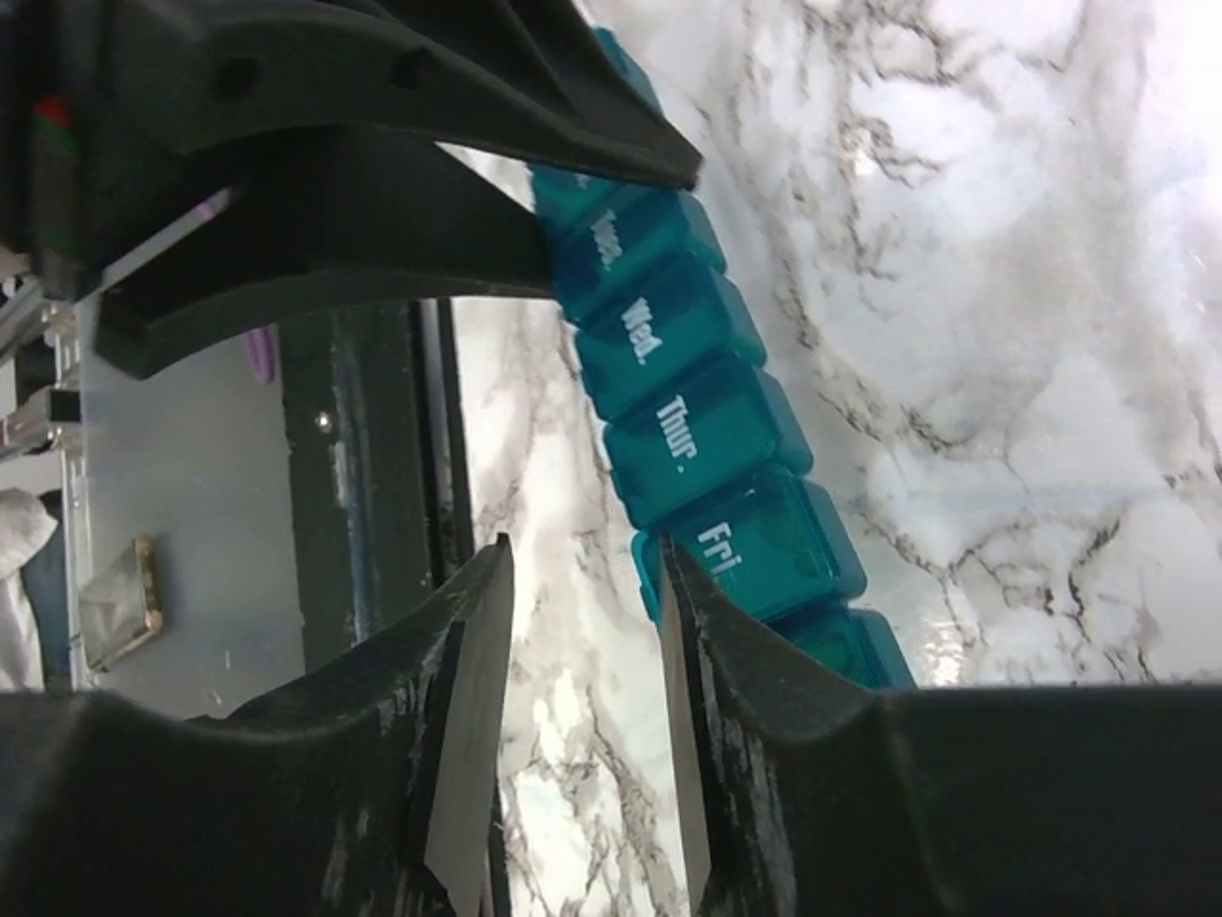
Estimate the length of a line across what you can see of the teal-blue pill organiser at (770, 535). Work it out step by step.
Physical span ≈ 2.7 cm
Opposite edges: (729, 487), (797, 607)
Span in pixels = √((797 − 729)² + (607 − 487)²) = 138 px
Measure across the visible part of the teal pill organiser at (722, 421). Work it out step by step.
Physical span ≈ 4.2 cm
Opposite edges: (611, 468), (789, 405)
Span in pixels = √((789 − 611)² + (468 − 405)²) = 189 px
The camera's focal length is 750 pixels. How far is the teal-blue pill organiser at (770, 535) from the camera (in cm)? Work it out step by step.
Distance = focal length × physical span ÷ span in pixels = 750 × 2.7 ÷ 138 = 14.7 cm
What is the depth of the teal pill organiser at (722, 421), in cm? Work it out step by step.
Distance = focal length × physical span ÷ span in pixels = 750 × 4.2 ÷ 189 = 16.7 cm
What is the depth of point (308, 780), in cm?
4.7
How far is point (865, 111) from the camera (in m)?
0.224
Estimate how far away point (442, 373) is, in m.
0.361
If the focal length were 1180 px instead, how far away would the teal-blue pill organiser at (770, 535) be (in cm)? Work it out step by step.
Distance = focal length × physical span ÷ span in pixels = 1180 × 2.7 ÷ 138 = 23.1 cm
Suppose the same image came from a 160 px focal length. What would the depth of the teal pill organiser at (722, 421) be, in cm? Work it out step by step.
Distance = focal length × physical span ÷ span in pixels = 160 × 4.2 ÷ 189 = 3.6 cm
